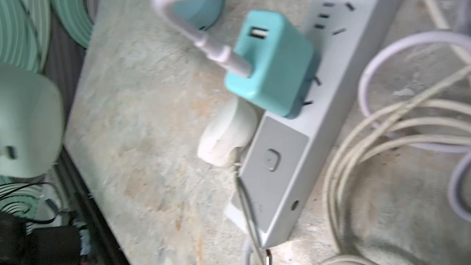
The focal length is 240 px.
**Question:** Suppose the plug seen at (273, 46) stays put and the grey power strip gets nudged away from it. Seen from the camera, does the grey power strip slide left or right?
A) left B) right
**Answer:** B)

**Question:** In a horizontally flipped copy of this photo, which side of the plug would the grey power strip be on: right or left?
A) right B) left
**Answer:** B)

